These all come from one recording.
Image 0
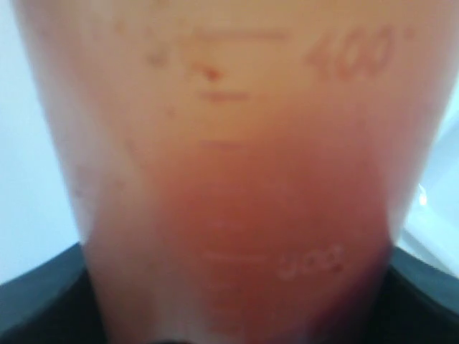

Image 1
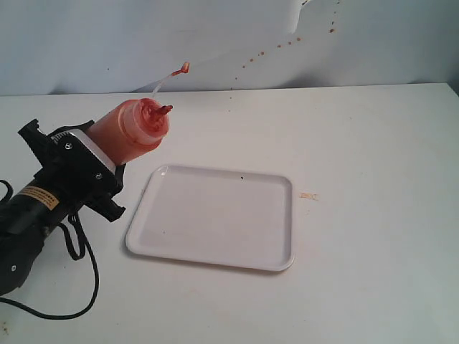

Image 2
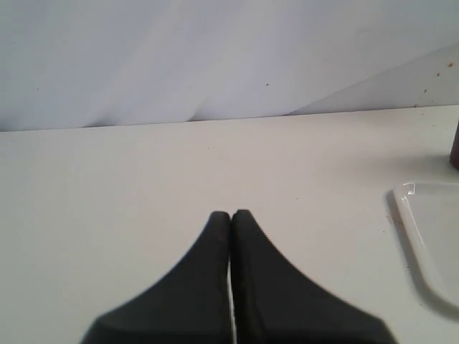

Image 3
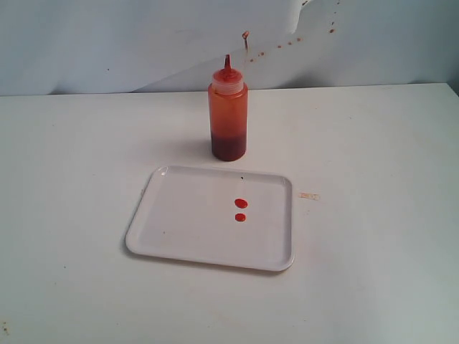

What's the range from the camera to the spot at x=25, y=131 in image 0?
about 37.1 cm
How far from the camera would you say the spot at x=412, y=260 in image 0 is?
about 8.6 cm
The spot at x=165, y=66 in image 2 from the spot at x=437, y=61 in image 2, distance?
about 49.4 cm
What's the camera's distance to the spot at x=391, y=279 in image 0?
about 8.1 cm
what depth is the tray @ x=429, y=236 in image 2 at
about 37.7 cm
